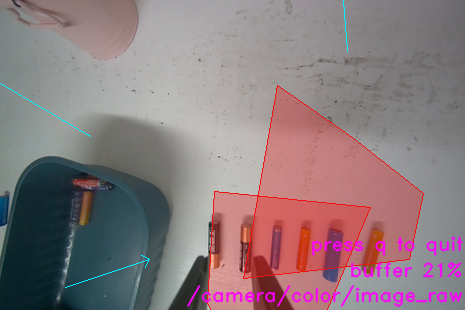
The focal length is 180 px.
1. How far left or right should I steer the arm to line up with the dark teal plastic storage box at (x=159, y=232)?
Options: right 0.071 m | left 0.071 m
left 0.071 m
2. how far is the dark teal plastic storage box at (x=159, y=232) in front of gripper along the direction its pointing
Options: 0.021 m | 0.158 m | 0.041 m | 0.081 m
0.081 m
